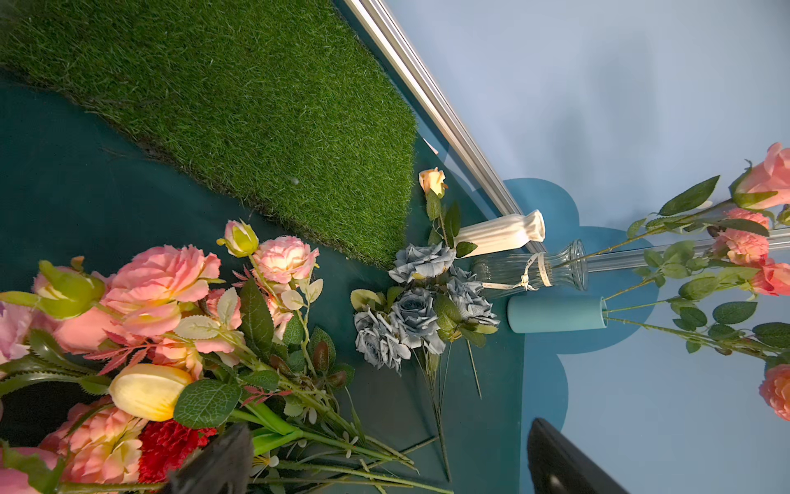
Q1. Please tell me the depth of the large leaf at (207,402) as seen from the camera. Reply in plain English.
A1. It's roughly 19.4 centimetres from the lens.

Q2. In this image, is the pink carnation at (284,258) narrower than 7.8 centimetres? Return a boolean.
A2. true

Q3. Tell me how far it is between the yellow tulip at (146,388) and the red carnation at (171,441). Reply in plain English.
A3. roughly 4.7 centimetres

Q4. Of the yellow tulip at (146,388) and the pink carnation at (284,258), which has the smaller depth? Reply in plain English.
A4. The yellow tulip, by the look of it.

Q5. Please report the distance between the lens and the red carnation at (171,441). Reply in plain English.
A5. Depth: 19.8 centimetres.

